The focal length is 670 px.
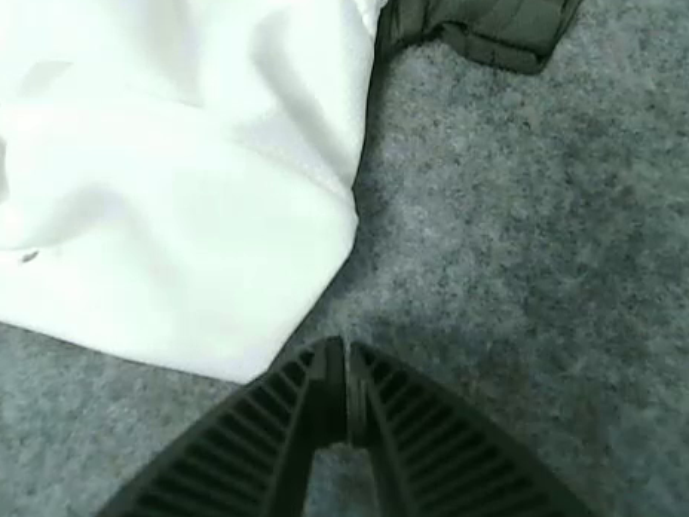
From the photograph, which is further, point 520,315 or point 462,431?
point 520,315

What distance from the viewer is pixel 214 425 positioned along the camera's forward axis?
0.105 metres

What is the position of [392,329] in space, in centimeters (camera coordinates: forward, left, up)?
(15.7, -1.1, -1.7)

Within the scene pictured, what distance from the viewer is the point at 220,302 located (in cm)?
13.6

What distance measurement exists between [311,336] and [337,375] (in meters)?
0.035

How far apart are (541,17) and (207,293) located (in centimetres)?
10.5

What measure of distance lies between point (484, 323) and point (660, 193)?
0.058 m

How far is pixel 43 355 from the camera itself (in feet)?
0.503

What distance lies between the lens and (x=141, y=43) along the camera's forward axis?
0.431 ft

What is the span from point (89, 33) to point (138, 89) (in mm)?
14

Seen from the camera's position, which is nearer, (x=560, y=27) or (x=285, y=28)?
(x=285, y=28)

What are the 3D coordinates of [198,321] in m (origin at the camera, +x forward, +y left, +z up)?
(0.138, 0.029, -0.013)

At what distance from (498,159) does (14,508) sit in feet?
0.442

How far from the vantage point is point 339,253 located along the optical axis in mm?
133

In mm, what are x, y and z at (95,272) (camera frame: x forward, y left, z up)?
(138, 50, -3)

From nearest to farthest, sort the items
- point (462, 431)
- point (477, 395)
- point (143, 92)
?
point (462, 431), point (143, 92), point (477, 395)

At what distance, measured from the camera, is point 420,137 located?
17.0cm

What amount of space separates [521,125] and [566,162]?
1.5cm

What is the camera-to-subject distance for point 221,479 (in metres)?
0.093

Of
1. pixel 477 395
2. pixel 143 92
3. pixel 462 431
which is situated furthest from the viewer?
pixel 477 395

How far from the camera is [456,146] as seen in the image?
0.169m

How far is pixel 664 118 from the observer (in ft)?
0.567

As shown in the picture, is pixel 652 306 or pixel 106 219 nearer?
pixel 106 219
